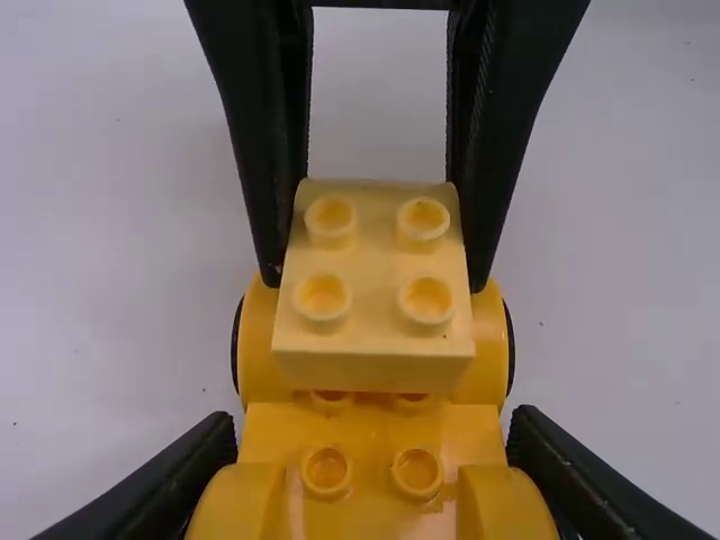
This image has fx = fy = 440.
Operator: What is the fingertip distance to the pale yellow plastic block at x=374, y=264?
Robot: 1.5 inches
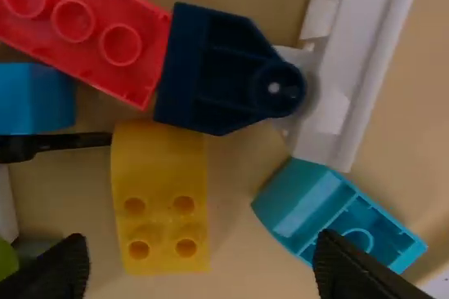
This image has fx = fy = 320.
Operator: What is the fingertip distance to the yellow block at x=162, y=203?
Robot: 0.8 inches
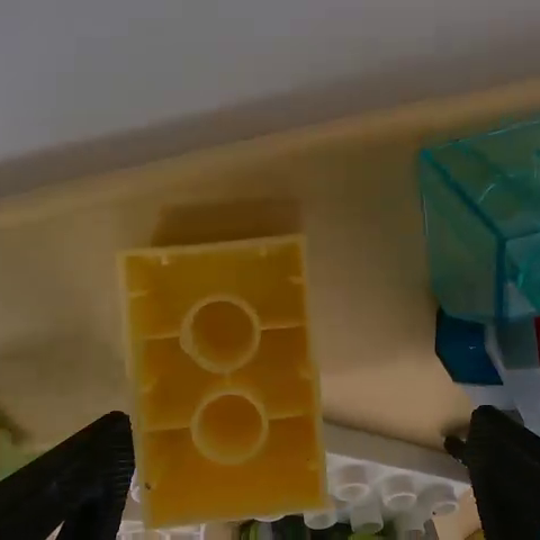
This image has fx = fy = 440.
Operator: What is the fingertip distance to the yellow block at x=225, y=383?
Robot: 1.0 inches
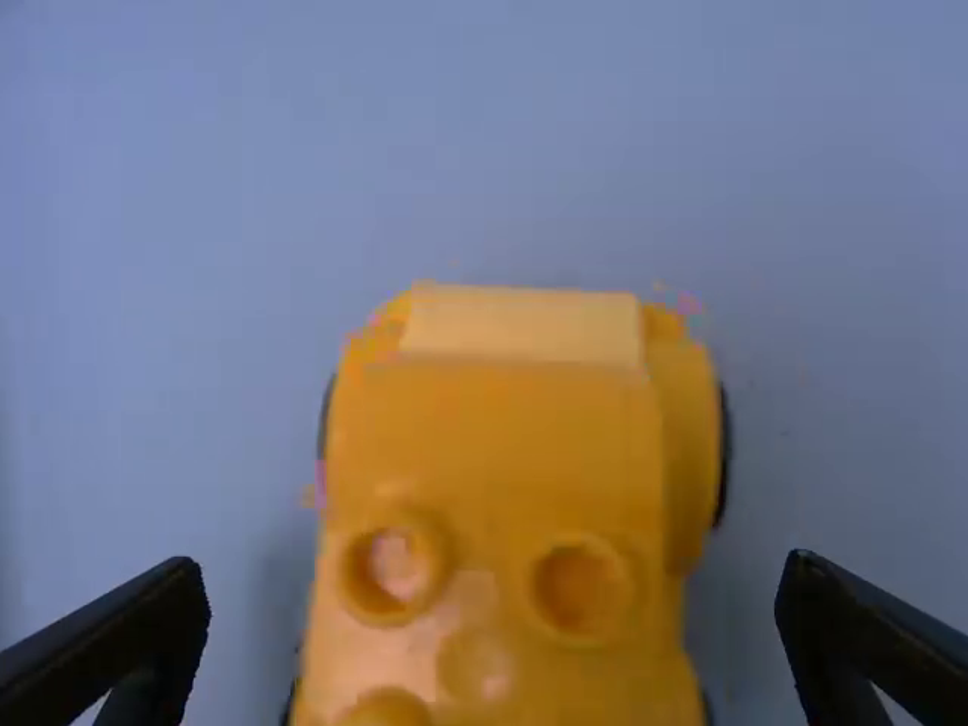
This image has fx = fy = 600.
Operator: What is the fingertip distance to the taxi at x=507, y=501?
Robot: 1.3 inches
